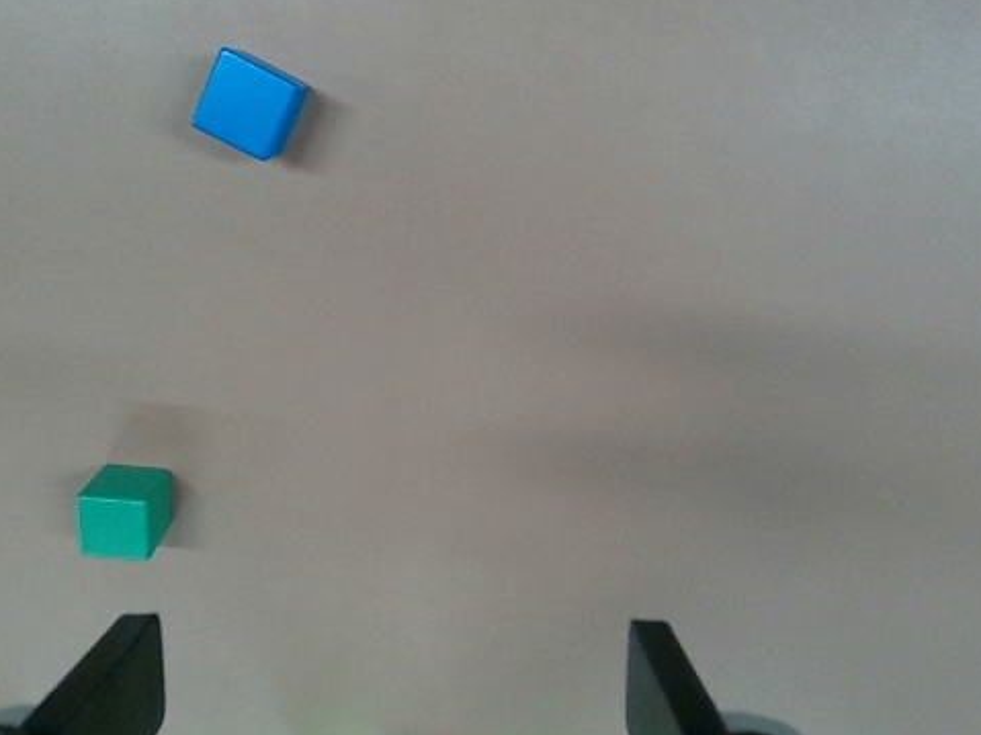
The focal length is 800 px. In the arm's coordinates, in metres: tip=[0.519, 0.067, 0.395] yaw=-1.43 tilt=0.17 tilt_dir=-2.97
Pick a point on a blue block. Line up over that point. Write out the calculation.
Blue block: pixel (248, 107)
Where the gripper would land: (430, 274)
Error right in the picture ≈ -0.104 m
Error up in the picture ≈ 0.113 m
Picture right, in the arm's axes = (cos(yaw), sin(yaw)) = (cos(-1.43), sin(-1.43)) = (0.140, -0.990)
Picture up, in the arm's axes = (-sin(yaw), cos(yaw)) = (0.990, 0.140)
Move = error right × picture right + error up × picture up = -0.104 × (0.140, -0.990) + 0.113 × (0.990, 0.140) = (0.097, 0.119) m
Goal = tip + move = (0.519, 0.067) + (0.097, 0.119) = (0.616, 0.186) m
Length of the move = √(0.097² + 0.119²) = 0.154 m
Lined up before the move (within 0.02 m)? 0.154 ≥ 0.02, so no
